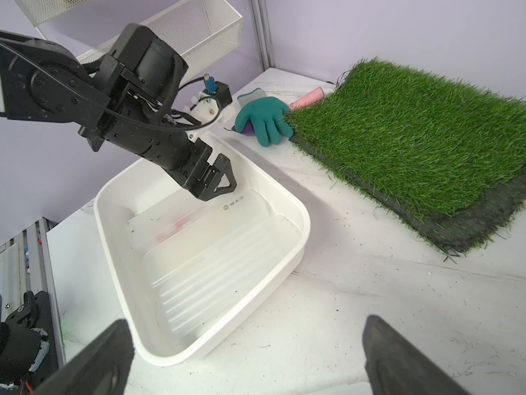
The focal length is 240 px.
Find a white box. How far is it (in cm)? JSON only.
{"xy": [307, 220], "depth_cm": 29.7}
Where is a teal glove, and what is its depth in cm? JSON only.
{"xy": [264, 120], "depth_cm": 53.0}
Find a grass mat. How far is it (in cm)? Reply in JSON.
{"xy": [424, 143], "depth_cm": 38.0}
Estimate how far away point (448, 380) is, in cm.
6.3
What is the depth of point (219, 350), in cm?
30.4
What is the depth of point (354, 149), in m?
0.415
